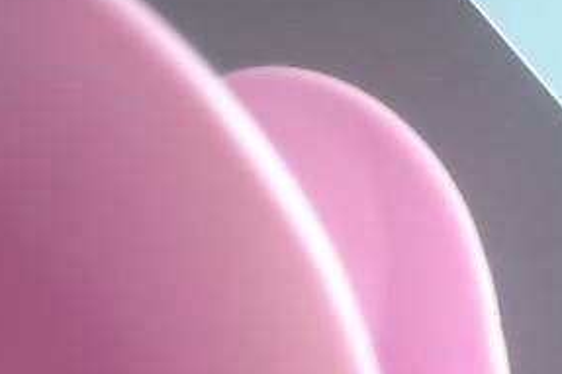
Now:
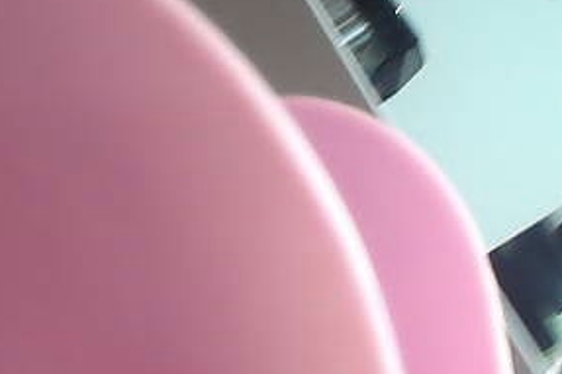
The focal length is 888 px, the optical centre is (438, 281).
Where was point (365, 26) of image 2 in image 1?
out of view
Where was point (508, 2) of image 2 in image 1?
out of view
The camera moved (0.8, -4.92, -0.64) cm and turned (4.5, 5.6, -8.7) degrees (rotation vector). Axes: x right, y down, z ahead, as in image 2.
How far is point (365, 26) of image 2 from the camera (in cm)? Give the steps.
In image 1: out of view, so can't triangulate
Estimated depth ≈ 95.6 cm
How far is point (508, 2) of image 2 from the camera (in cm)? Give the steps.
In image 1: out of view, so can't triangulate
Estimated depth ≈ 165.3 cm
